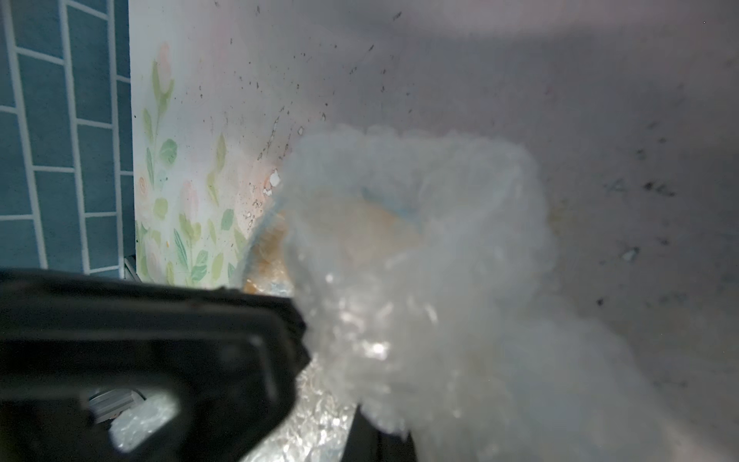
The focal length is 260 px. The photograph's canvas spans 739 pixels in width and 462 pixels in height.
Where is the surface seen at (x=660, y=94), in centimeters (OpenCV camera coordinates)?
(8.6, -3.9, 7.6)

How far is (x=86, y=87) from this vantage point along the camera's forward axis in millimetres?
339

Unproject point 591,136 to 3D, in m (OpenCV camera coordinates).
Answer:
(0.074, -0.031, 0.086)

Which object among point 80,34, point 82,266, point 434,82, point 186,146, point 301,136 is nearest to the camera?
point 434,82

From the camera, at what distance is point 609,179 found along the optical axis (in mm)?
85

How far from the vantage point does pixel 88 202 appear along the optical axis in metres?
0.381

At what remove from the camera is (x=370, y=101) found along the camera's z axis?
13.2 cm

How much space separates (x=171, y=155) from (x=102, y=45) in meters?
0.204

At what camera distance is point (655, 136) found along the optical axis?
78 millimetres

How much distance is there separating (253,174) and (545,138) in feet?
0.611

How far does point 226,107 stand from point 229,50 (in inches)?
1.52

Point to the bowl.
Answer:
[267,258]

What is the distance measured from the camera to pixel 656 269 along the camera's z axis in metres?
0.081

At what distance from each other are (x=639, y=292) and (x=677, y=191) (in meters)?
0.031

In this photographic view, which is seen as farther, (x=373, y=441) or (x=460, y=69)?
(x=460, y=69)

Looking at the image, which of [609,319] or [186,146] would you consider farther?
[186,146]

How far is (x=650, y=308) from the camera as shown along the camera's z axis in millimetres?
83

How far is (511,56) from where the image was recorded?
0.096 meters
